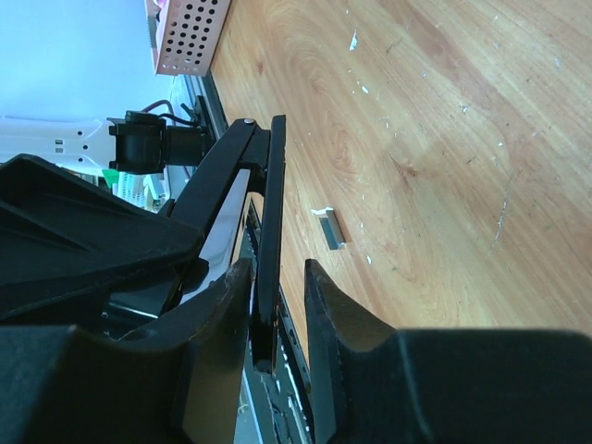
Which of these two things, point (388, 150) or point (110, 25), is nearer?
point (388, 150)

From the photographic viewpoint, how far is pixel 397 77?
23.9 cm

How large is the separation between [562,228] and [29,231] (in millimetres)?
216

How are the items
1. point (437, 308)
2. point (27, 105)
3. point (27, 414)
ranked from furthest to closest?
1. point (27, 105)
2. point (437, 308)
3. point (27, 414)

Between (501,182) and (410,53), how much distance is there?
0.105 m

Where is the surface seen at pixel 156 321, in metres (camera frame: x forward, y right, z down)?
(0.084, -0.032, 0.024)

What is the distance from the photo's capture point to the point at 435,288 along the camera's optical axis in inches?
8.51

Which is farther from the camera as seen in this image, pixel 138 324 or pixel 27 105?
pixel 27 105

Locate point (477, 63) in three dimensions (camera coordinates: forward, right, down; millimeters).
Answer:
(190, 98, -83)

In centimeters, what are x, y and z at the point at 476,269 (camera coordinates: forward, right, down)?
(19.3, 9.9, 2.7)

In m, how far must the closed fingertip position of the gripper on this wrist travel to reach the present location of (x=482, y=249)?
0.114

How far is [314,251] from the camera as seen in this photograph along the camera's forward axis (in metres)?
0.331

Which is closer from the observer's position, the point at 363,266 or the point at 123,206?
the point at 123,206

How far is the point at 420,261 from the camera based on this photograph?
225 millimetres

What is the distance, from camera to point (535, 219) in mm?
167

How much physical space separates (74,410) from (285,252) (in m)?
0.346

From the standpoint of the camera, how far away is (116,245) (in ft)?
0.420

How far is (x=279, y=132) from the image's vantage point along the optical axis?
203 millimetres

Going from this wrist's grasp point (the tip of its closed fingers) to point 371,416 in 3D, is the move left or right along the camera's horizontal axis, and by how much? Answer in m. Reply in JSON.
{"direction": "right", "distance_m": 0.016}

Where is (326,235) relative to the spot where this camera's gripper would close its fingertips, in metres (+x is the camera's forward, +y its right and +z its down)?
(0.151, 0.034, -0.006)

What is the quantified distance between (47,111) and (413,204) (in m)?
0.850

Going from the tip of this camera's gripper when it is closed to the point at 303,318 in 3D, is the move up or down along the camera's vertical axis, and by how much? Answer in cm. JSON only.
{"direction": "down", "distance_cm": 7.7}

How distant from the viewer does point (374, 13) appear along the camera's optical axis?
0.840 feet

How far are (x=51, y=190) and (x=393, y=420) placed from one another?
6.11 inches

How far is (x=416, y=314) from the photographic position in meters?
0.229

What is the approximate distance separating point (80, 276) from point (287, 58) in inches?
12.42

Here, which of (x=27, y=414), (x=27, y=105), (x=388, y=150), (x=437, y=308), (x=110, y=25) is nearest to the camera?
(x=27, y=414)
